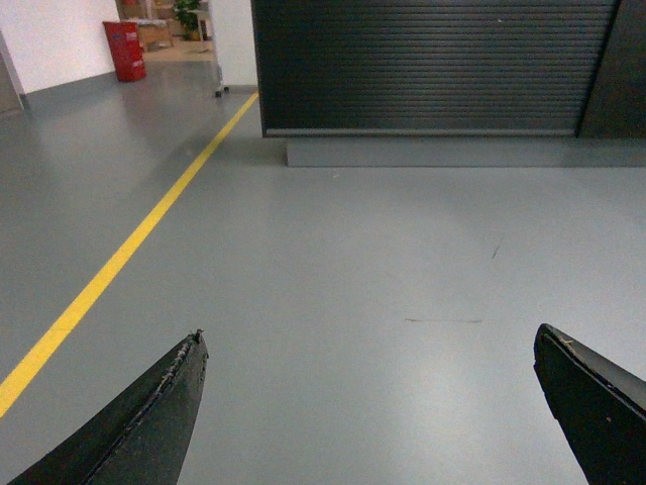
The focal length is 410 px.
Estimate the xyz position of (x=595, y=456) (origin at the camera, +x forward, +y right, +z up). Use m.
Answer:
(0.079, 0.052, -0.040)

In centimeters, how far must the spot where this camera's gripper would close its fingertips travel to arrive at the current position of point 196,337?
4.2

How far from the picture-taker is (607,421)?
0.249ft

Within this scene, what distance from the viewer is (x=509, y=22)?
1.525m

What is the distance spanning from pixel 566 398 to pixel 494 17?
5.895ft

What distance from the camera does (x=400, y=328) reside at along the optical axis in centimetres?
96.5

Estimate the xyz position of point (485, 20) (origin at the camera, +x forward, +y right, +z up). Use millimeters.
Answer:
(1537, 585, 878)

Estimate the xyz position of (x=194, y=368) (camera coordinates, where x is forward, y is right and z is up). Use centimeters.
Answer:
(9.3, -3.1, -2.7)

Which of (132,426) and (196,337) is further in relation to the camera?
(196,337)

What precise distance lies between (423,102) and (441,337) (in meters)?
1.133

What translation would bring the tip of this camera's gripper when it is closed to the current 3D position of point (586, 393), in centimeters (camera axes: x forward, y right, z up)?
(-2.0, 4.2, -0.6)

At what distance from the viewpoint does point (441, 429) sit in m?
0.741

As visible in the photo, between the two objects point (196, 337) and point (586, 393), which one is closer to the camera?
point (586, 393)

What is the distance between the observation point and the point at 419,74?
5.388 ft

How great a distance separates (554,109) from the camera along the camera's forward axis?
1.710 meters

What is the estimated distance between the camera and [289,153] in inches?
76.25

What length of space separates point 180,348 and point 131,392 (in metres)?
0.014

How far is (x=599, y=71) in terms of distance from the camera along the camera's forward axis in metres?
1.589

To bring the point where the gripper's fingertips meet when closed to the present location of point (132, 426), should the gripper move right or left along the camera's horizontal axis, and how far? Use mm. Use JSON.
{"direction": "left", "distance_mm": 43}

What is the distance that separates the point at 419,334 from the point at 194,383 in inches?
35.39

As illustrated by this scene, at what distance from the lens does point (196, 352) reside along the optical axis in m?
0.095

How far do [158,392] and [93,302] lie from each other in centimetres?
118.0
